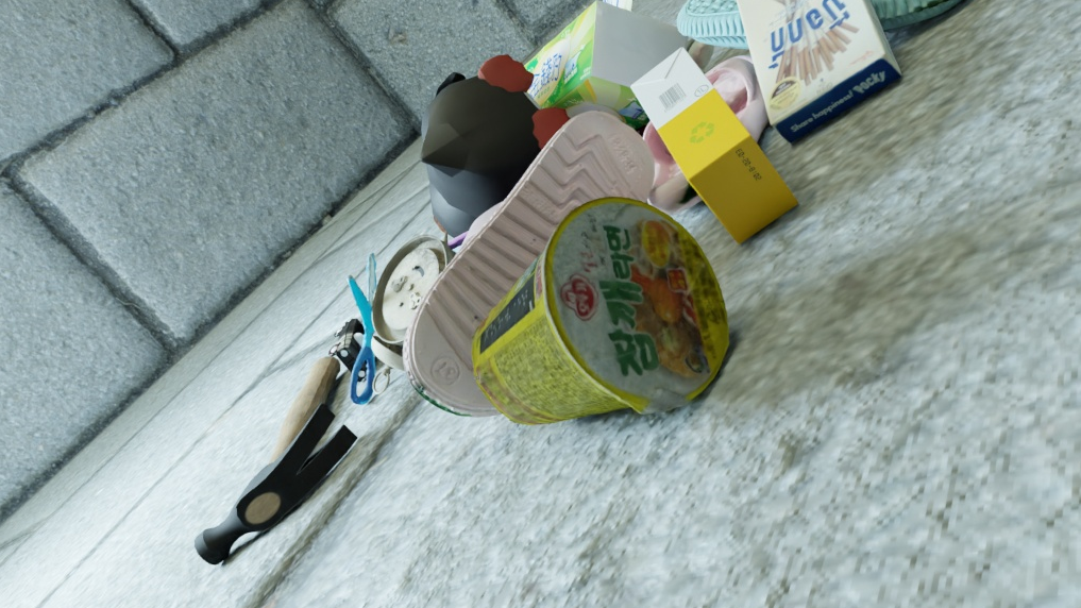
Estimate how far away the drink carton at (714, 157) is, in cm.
57.7
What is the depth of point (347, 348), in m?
0.938
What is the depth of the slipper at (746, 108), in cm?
71.7
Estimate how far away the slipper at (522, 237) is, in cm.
61.4
